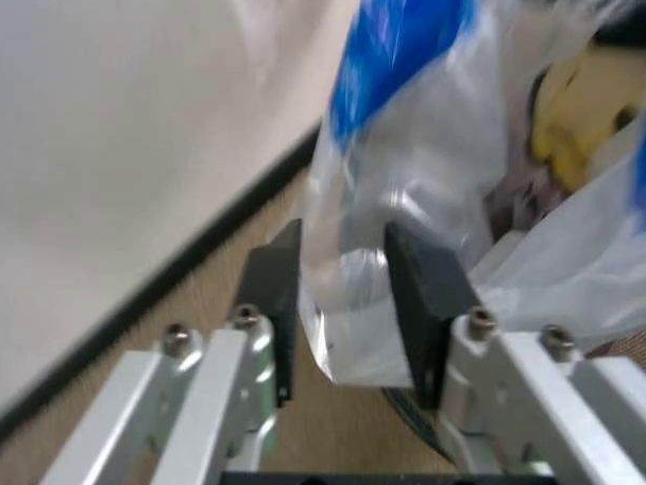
### farther from camera: the spot at x=18, y=130 than the spot at x=52, y=436? (Y/N)
N

### Report the depth value at the spot at x=630, y=346.
The estimated depth of the spot at x=630, y=346 from the camera is 411 millimetres.

### Please report the distance between the lens and the spot at x=60, y=49.
Along the camera's viewing axis, the spot at x=60, y=49 is 294 millimetres out.

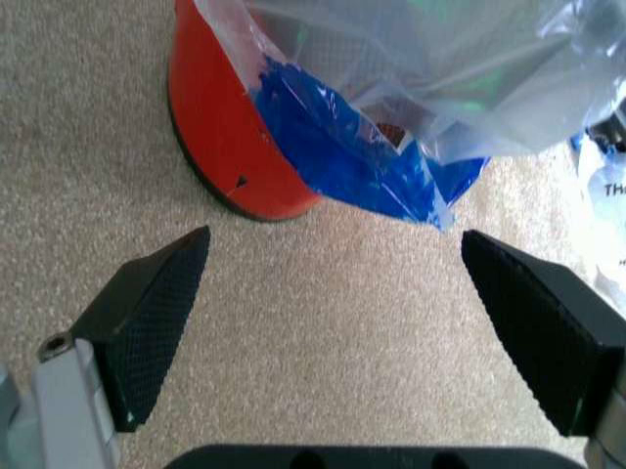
### farther from camera: the spot at x=124, y=52 than the spot at x=515, y=315? (Y/N)
Y

### Report the depth value at the trash bin near x=220, y=137.
The estimated depth of the trash bin near x=220, y=137 from the camera is 232 millimetres.

### Please report the distance between the lens and the spot at x=45, y=171.
Along the camera's viewing axis, the spot at x=45, y=171 is 230 millimetres out.

